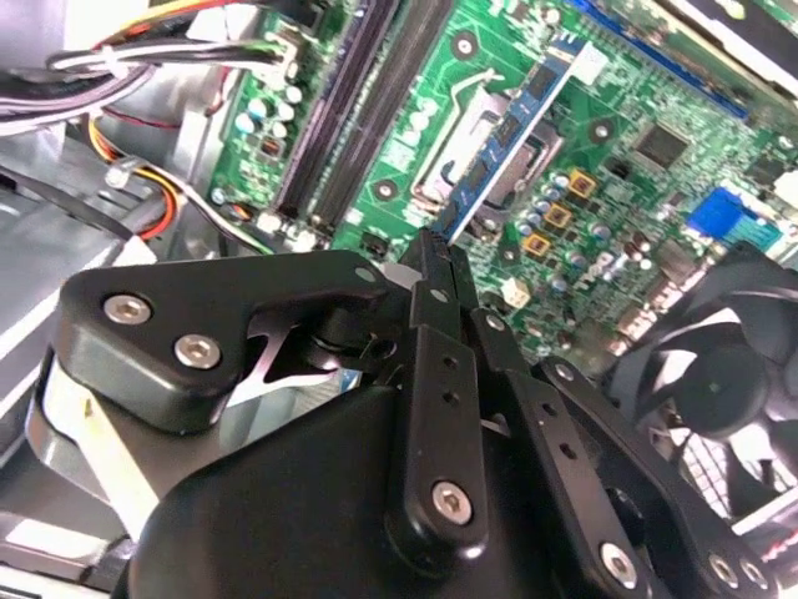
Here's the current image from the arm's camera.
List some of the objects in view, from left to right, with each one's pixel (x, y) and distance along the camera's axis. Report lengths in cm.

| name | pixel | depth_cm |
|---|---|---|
| black RAM slot | [365, 35] | 20.8 |
| black RAM slot | [424, 21] | 20.7 |
| green motherboard | [648, 162] | 23.7 |
| black cooling fan | [723, 361] | 18.7 |

